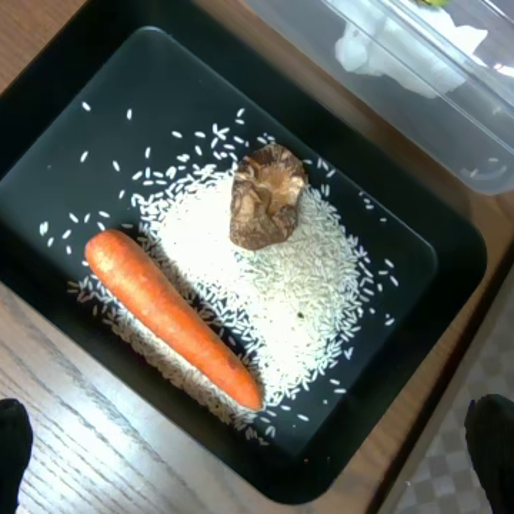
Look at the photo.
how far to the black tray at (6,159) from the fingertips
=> roughly 10in
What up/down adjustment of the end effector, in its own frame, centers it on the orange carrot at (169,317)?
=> 3in down
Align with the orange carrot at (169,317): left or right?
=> left
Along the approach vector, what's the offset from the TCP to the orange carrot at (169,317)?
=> roughly 6in
